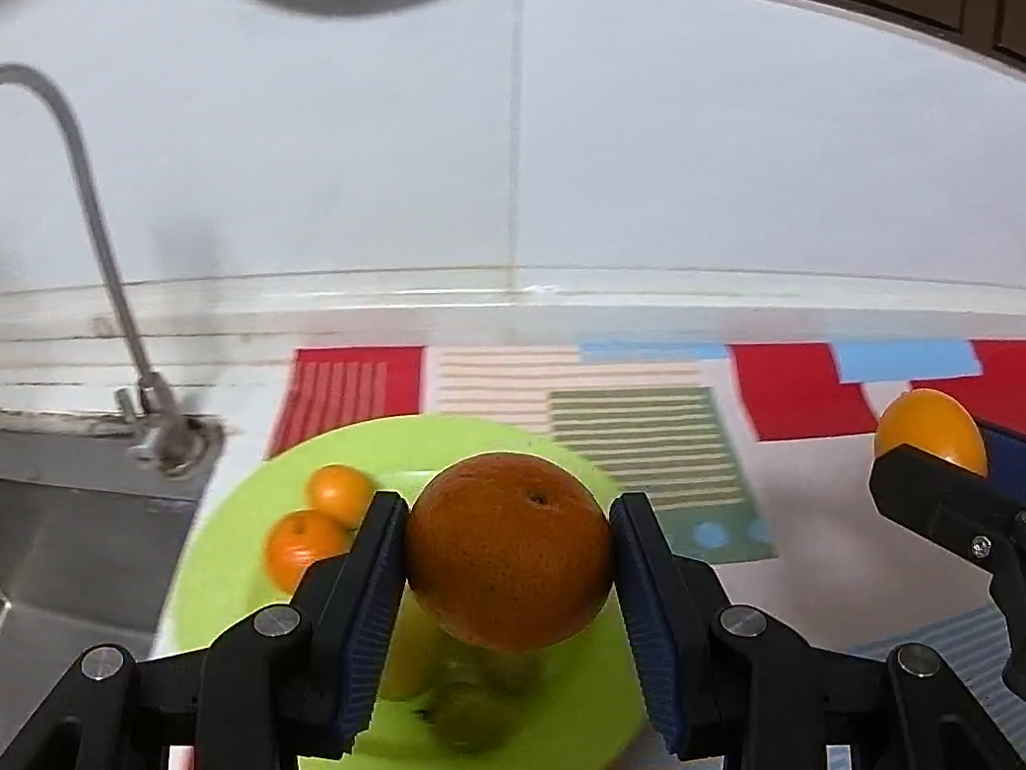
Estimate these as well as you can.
Which vertical line of a 3x3 composition grid lies farther from the small orange near (928, 420): left or right?
=> left
Were the photo printed and hung upside down on a wall, which of the large orange near (507, 539) or the small orange near (928, 420) would be seen nearer the floor?
=> the small orange
Sweeping your eyes left to right across the picture, which one do you see second, the small orange near (928, 420) or the large orange near (507, 539)?
=> the small orange
If you slide a sheet of paper up over the printed photo from its bottom edge, which of the large orange near (507, 539) or the small orange near (928, 420) gets hidden first?
=> the large orange
